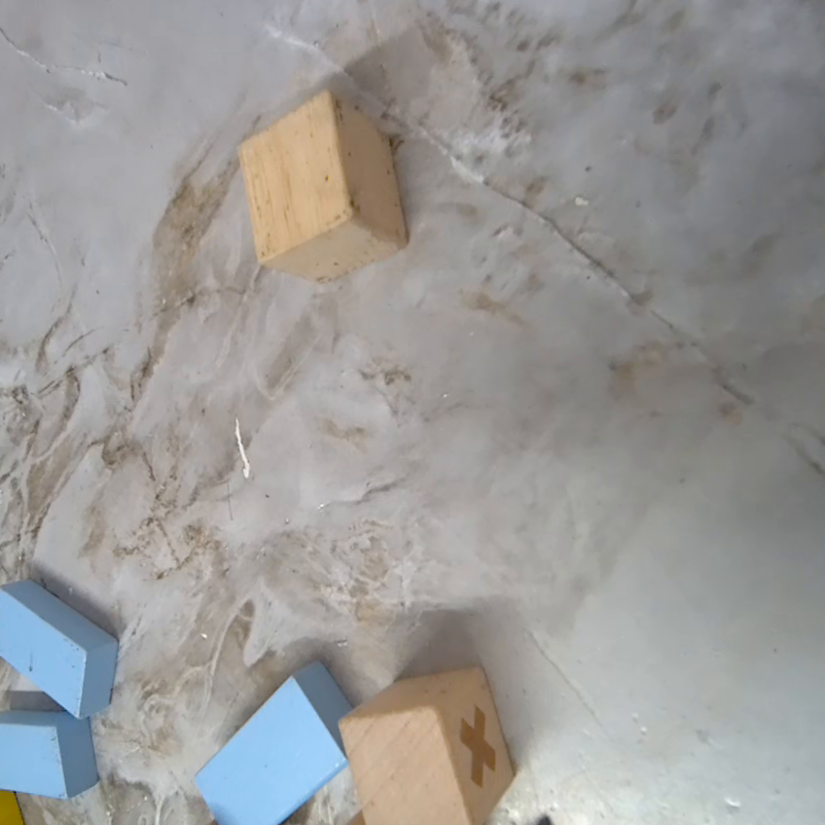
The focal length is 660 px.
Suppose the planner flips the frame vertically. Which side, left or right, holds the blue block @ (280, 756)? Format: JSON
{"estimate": "left"}

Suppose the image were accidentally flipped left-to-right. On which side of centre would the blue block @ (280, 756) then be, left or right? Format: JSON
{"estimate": "right"}

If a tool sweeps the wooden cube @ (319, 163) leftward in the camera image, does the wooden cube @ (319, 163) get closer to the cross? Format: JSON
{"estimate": "no"}

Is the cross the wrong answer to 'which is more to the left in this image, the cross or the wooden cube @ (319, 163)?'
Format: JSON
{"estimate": "yes"}

